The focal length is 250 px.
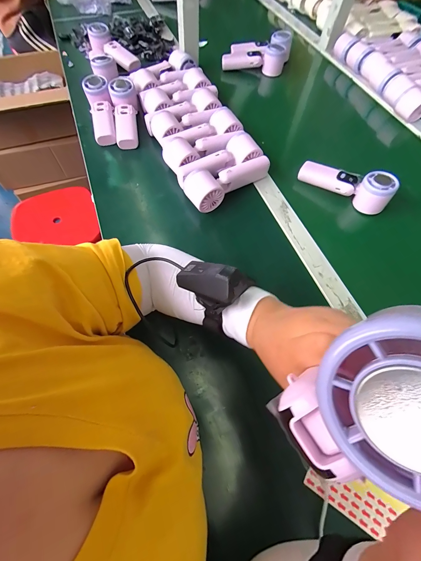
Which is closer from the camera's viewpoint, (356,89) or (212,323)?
(212,323)

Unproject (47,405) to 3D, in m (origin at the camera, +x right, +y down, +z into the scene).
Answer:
(-0.109, 0.083, 0.169)

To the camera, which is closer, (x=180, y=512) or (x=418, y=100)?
(x=180, y=512)

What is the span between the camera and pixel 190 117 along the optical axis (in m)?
0.512

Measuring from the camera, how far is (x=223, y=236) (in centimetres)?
49.7

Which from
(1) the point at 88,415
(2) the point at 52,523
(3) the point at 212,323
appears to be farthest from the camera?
(3) the point at 212,323

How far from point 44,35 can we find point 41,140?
1.597ft

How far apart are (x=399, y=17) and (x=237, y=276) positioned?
1112 millimetres

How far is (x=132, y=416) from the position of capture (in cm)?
20.5

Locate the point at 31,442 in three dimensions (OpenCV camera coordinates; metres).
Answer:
(-0.110, 0.099, 0.154)

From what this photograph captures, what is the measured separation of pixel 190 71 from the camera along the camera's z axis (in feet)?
1.936

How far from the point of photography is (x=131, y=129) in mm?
525

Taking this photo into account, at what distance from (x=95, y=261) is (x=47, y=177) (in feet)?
4.177

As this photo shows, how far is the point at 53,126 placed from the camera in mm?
999

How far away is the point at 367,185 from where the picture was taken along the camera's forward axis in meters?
0.443

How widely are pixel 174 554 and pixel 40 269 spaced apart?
0.749ft

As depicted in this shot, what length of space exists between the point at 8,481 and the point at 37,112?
1.155m

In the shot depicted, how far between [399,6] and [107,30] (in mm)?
934

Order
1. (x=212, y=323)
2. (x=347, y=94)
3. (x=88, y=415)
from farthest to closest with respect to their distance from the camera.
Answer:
(x=347, y=94) → (x=212, y=323) → (x=88, y=415)

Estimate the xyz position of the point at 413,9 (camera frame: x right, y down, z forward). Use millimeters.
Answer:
(656, -876, 816)

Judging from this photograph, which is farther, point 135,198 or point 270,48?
point 270,48

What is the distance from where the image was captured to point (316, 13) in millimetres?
809

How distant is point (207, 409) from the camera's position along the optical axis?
0.317 m
